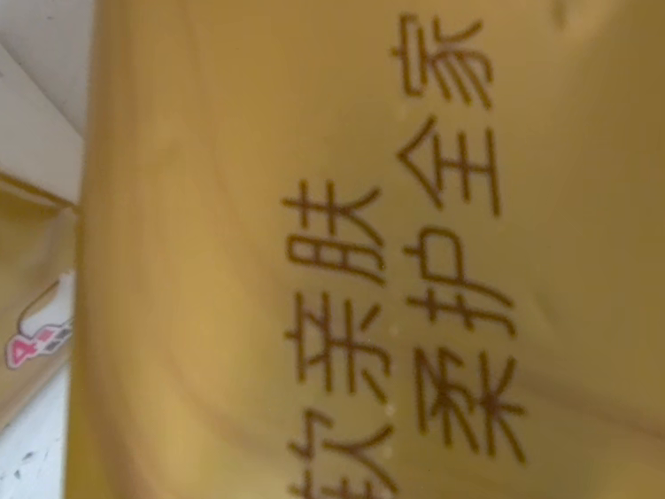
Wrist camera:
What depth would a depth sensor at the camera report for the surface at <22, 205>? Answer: 10 cm
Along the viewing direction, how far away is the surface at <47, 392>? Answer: 15 cm
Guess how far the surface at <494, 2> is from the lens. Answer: 6 cm
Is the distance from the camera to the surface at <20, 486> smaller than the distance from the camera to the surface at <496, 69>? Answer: no
